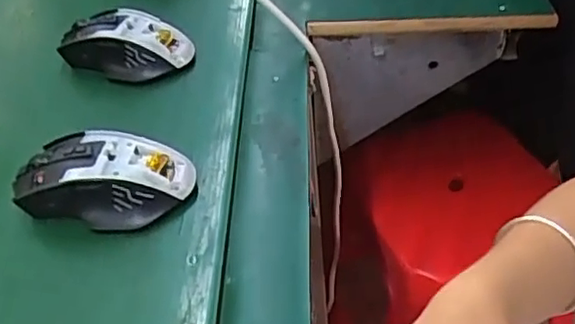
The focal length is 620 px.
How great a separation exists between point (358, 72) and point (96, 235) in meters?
0.326

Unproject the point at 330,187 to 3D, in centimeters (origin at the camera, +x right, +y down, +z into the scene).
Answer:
(5.5, 3.1, 77.3)

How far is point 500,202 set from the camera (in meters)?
0.834

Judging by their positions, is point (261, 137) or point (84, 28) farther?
point (84, 28)

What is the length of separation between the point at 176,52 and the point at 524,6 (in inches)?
14.42

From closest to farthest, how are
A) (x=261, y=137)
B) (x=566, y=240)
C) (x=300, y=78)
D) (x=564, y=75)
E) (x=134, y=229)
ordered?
(x=566, y=240), (x=134, y=229), (x=261, y=137), (x=300, y=78), (x=564, y=75)

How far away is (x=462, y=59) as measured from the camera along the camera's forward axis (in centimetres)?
63.2

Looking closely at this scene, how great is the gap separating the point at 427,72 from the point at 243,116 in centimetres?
24.5

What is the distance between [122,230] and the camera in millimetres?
429

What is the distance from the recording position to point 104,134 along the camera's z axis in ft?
1.473

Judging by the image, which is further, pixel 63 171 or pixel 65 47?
pixel 65 47

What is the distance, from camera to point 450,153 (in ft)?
2.681

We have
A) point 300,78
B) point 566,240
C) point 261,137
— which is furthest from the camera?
point 300,78

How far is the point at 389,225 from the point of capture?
79.5 centimetres

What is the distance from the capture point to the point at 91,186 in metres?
0.421

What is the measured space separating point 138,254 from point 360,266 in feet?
2.239

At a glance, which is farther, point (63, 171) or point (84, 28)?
point (84, 28)

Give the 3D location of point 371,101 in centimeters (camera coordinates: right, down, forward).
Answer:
(9.2, -6.7, 67.4)

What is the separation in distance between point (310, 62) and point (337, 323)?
59.4 centimetres

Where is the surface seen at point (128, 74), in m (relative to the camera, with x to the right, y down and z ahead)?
(-0.136, -0.076, 0.557)

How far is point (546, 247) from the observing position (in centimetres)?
32.6

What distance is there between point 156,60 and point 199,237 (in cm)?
19.6

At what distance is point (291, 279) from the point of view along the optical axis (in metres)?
0.380
